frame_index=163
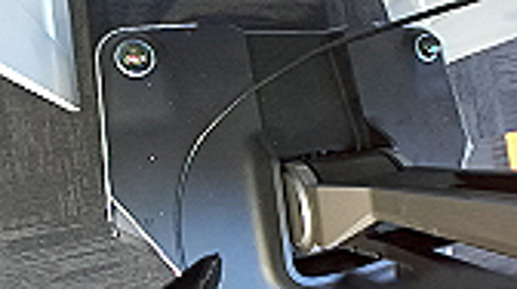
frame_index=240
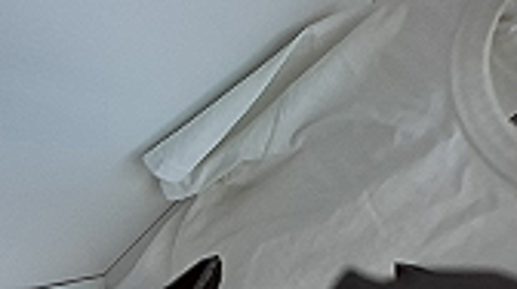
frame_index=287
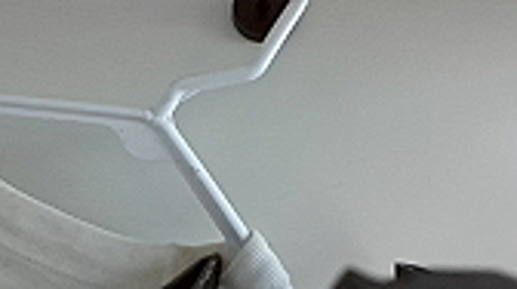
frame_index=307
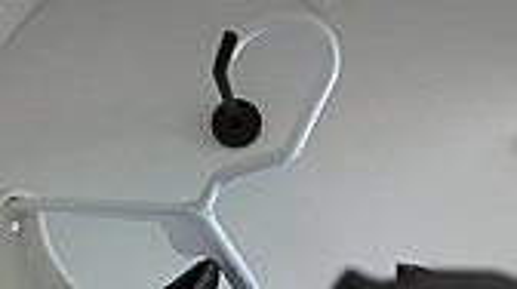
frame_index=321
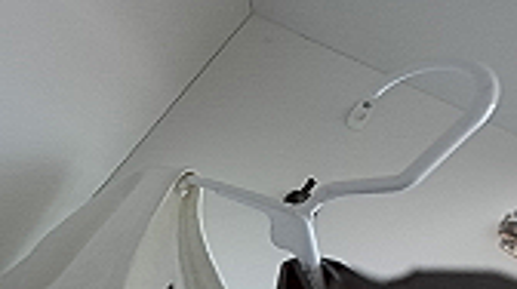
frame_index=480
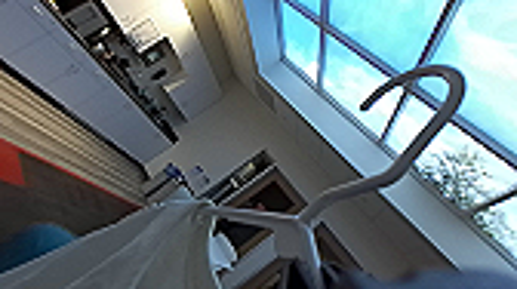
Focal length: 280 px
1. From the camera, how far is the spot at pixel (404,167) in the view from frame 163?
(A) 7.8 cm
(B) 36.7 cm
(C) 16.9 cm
B
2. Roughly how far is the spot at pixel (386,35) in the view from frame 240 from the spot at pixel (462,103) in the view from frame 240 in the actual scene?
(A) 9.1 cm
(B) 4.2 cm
A
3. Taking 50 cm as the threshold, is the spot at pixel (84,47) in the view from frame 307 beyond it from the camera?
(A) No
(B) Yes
A
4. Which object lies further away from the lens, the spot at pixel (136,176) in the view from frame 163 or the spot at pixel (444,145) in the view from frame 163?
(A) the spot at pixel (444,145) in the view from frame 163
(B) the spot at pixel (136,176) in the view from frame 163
A
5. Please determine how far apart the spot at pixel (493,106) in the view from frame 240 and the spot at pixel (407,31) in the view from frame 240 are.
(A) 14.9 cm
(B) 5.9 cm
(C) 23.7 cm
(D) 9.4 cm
D
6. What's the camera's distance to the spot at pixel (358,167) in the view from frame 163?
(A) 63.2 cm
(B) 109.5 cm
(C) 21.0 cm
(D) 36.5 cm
D
